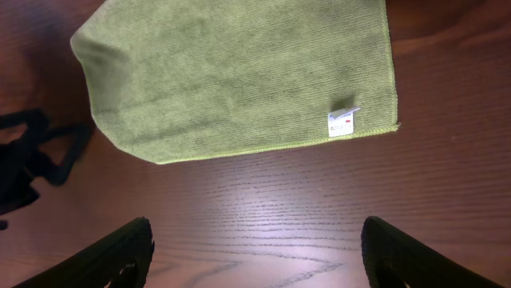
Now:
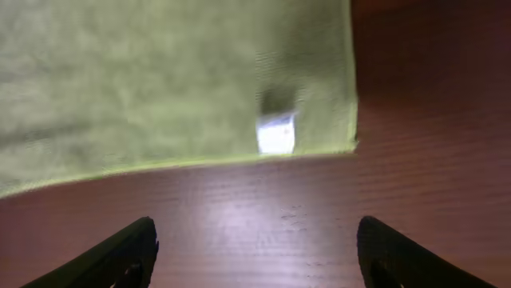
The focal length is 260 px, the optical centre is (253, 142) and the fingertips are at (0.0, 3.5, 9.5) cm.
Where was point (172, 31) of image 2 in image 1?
[264, 58]
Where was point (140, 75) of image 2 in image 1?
[241, 88]
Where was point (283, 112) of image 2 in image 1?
[345, 108]
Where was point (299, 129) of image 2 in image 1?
[357, 118]
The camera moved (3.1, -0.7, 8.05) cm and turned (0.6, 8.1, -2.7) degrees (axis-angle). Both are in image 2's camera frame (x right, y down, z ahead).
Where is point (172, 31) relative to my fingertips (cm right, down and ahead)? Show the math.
Match in image 1: (264, 58)
Lens distortion: small
With the camera's turn undone = (264, 58) rotated by (-0.6, -8.1, 2.7) degrees = (231, 61)
Shift in x = 231 − 172 = 59 px
Pixels from centre = 231 − 253 = -22 px
Depth = (focal length × move right − pixels from centre × move ahead) / shift = (260 × 3.1 − (-22) × 8.05) / 59 = (806 − (-177.1)) / 59 = 983.1 / 59 = 16.7 cm
Right of the camera = (x − centre x) × depth / focal length = (172 − 253) × 16.7 / 260 = -5.2 cm
Down from the camera = (y − centre y) × depth / focal length = (31 − 142) × 16.7 / 260 = -7.1 cm
From the fingertips = (right, down, depth) − fingertips = (-5.2, -7.1, 16.7) − (0.0, 3.5, 9.5) = (-5.2, -10.6, 7.2) cm
Between the fingers? no
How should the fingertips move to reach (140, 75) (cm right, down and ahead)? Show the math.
Match in image 1: (241, 88)
Lens distortion: small
With the camera's turn undone = (241, 88) rotated by (-0.6, -8.1, 2.7) degrees = (206, 89)
Shift in x = 206 − 140 = 66 px
Pixels from centre = 206 − 253 = -47 px
Depth = (focal length × move right − pixels from centre × move ahead) / shift = (260 × 3.1 − (-47) × 8.05) / 66 = (806 − (-378.35)) / 66 = 1184.35 / 66 = 17.9 cm
Right of the camera = (x − centre x) × depth / focal length = (140 − 253) × 17.9 / 260 = -7.8 cm
Down from the camera = (y − centre y) × depth / focal length = (75 − 142) × 17.9 / 260 = -4.6 cm
From the fingertips = (right, down, depth) − fingertips = (-7.8, -4.6, 17.9) − (0.0, 3.5, 9.5) = (-7.8, -8.1, 8.4) cm
Between the fingers? no
